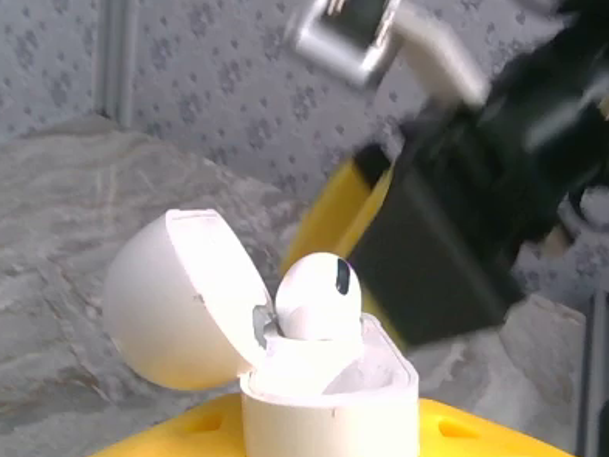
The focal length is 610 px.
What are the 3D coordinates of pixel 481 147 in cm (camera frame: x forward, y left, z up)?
(19.6, -5.8, 2.6)

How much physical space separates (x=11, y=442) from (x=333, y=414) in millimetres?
410

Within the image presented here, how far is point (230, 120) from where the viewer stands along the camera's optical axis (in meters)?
0.868

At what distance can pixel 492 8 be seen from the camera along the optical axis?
665mm

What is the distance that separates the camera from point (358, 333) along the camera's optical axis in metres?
0.080

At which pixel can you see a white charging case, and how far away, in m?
(329, 454), 0.064 m

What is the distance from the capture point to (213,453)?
0.073 metres

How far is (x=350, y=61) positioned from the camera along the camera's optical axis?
0.713ft

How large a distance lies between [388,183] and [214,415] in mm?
130

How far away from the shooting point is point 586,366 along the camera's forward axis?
1.947 ft

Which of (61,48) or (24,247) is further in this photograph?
(61,48)

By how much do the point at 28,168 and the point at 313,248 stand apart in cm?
55.0

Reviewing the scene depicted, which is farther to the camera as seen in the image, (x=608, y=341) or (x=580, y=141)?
(x=608, y=341)

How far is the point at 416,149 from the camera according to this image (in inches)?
7.82

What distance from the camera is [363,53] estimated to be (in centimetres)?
21.6

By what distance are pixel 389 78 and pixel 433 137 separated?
57.3 cm

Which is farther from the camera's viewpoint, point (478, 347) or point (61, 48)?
point (61, 48)

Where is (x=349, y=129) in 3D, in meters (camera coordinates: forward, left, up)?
(0.794, -0.059, 0.130)
